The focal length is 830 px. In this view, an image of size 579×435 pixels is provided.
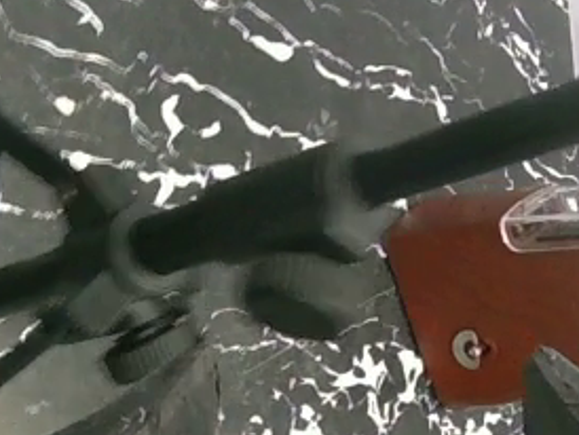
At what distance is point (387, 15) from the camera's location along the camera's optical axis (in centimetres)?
47.7

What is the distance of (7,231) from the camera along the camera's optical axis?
28.4 cm

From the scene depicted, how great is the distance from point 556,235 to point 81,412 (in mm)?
228

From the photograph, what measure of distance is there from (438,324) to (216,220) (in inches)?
11.11

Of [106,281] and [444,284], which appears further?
[444,284]

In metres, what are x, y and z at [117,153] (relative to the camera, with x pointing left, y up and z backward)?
(0.064, 0.024, -0.322)

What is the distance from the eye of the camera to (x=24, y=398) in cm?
27.5

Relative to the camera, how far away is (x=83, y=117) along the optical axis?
314mm

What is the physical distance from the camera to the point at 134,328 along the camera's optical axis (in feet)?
0.66

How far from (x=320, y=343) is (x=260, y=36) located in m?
0.14

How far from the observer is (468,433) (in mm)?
452

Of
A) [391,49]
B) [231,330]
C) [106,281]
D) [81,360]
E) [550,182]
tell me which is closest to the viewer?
[106,281]

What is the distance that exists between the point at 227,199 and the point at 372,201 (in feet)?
0.09

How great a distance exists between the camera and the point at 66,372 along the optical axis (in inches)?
11.32

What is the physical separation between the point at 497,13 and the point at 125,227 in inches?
18.08

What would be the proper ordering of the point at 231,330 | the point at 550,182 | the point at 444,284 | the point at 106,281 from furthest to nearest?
the point at 550,182 → the point at 444,284 → the point at 231,330 → the point at 106,281

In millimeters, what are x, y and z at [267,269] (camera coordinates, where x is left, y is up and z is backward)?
(4, -9, -149)

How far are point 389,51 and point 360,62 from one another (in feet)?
0.11

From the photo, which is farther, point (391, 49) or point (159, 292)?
point (391, 49)

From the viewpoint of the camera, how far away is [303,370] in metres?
0.37

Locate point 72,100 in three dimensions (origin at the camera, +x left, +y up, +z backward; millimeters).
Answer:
(78, 42, -313)

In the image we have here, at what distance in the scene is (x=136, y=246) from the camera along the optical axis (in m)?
0.18
